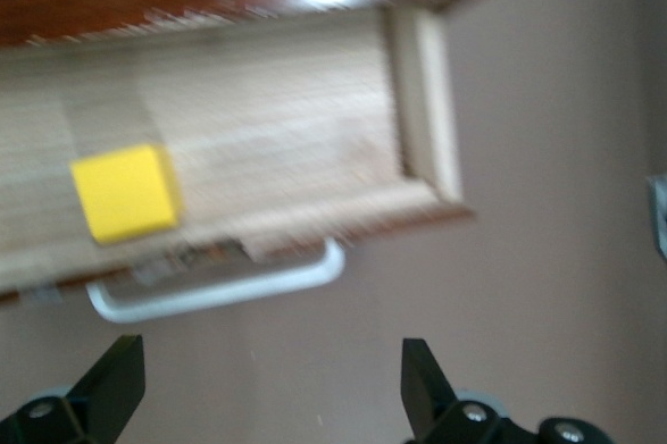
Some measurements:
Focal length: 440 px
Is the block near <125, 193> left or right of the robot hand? left
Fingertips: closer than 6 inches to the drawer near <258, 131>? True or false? false
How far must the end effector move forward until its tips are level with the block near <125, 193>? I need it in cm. about 11.1 centimetres
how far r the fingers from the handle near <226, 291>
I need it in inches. about 5.4 inches
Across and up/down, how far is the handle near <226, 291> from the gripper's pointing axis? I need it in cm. left 4.1 centimetres, down 2.3 centimetres
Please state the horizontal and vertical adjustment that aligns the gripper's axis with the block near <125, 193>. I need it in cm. left 9.9 centimetres, up 4.5 centimetres
